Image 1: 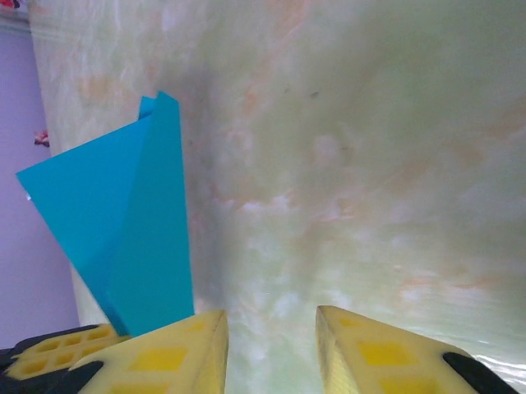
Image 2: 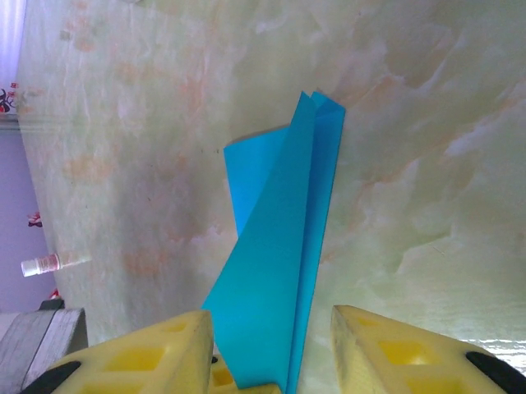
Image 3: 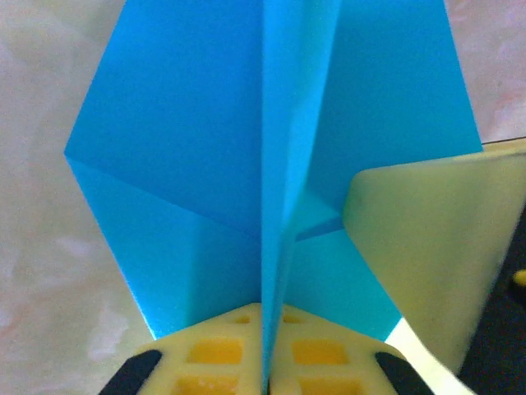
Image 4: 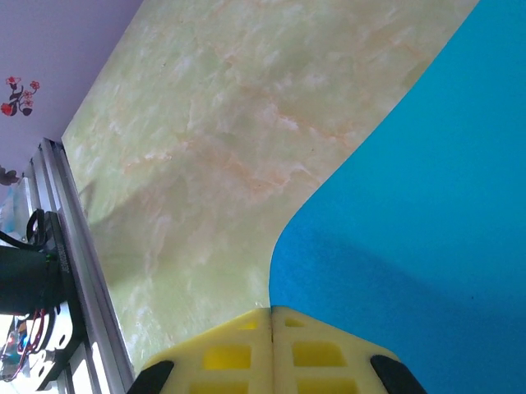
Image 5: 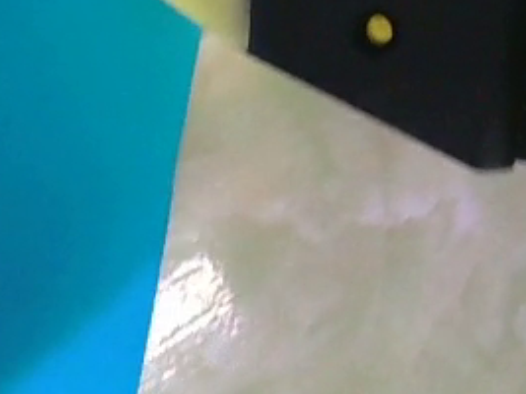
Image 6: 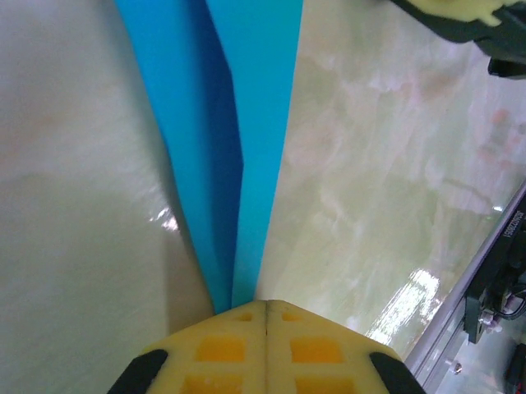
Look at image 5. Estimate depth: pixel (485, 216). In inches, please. 7.3 inches.
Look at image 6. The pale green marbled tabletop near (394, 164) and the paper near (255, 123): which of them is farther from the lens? The pale green marbled tabletop.
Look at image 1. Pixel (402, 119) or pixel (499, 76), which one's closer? Pixel (499, 76).
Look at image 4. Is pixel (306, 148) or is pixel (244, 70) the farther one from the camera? Pixel (244, 70).
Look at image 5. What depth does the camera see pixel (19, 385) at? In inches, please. 4.9 inches.
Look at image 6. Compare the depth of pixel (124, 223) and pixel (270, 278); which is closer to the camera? Pixel (124, 223).
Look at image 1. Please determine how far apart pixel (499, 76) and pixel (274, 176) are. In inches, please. 3.9 inches.
